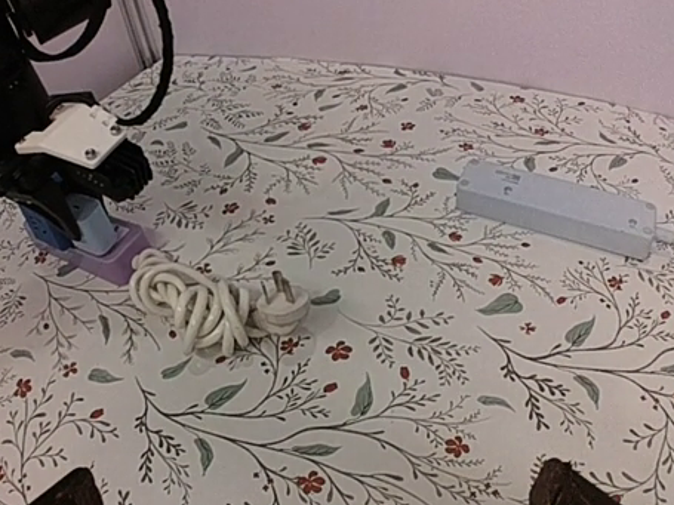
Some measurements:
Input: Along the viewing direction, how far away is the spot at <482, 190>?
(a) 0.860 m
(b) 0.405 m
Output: b
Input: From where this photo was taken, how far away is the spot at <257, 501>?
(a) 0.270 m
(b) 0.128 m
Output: a
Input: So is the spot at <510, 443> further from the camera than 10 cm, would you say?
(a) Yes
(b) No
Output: a
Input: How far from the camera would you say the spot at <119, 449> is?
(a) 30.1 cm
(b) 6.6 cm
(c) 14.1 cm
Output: a
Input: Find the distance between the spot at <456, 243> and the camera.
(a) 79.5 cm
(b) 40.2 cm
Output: b
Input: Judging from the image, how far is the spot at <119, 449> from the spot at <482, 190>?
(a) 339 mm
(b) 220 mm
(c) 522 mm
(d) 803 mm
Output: a
